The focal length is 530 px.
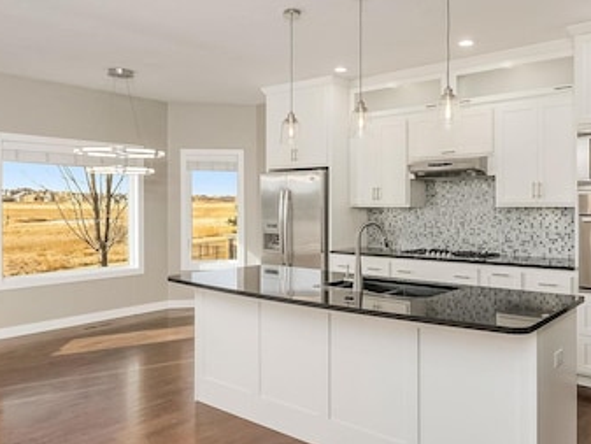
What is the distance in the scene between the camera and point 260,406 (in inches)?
139

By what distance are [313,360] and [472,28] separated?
9.06 feet

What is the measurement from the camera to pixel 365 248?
19.0 ft

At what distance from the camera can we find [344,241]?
5.72 metres

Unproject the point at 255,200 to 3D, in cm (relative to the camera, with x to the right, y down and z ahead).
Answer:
(-51, -29, 742)

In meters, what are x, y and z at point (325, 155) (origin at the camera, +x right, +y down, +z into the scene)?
(0.34, -0.72, 5.69)

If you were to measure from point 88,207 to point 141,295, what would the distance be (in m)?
1.28

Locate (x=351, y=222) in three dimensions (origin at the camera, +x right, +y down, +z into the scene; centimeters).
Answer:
(64, 0, 585)

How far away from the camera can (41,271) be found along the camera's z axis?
6524mm

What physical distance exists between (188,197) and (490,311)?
218 inches

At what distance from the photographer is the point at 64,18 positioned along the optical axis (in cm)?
416

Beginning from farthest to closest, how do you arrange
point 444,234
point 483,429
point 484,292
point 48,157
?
1. point 48,157
2. point 444,234
3. point 484,292
4. point 483,429

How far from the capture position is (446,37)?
13.7 feet

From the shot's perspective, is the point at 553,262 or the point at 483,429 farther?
the point at 553,262

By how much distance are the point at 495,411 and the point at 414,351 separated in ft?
1.57

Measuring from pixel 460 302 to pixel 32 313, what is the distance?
528cm

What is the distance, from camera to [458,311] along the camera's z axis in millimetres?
2417

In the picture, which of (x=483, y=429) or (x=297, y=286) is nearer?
(x=483, y=429)

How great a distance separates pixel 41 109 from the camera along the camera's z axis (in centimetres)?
635

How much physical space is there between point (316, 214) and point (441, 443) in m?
3.35

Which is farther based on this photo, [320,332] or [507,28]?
[507,28]

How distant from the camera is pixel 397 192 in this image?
5335 mm

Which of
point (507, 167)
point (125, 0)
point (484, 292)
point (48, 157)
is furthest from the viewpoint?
point (48, 157)
